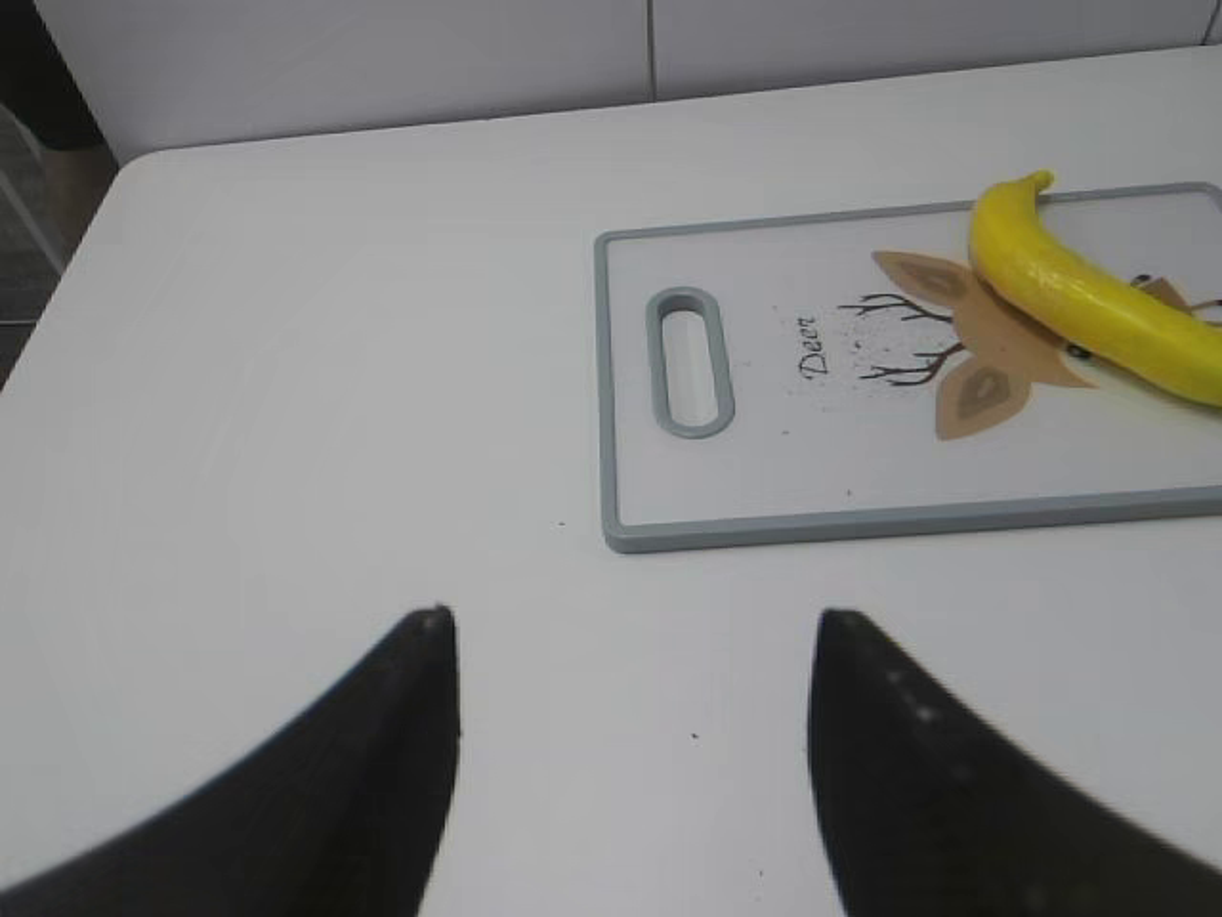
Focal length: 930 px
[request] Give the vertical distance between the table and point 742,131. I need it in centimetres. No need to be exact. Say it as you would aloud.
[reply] Zero centimetres
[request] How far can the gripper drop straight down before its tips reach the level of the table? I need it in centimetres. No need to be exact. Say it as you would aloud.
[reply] Twenty-three centimetres
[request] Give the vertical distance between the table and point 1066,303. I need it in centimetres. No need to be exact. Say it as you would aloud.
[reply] Three centimetres
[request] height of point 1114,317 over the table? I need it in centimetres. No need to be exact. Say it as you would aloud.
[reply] Four centimetres
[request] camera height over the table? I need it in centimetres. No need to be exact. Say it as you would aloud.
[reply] Thirty-five centimetres
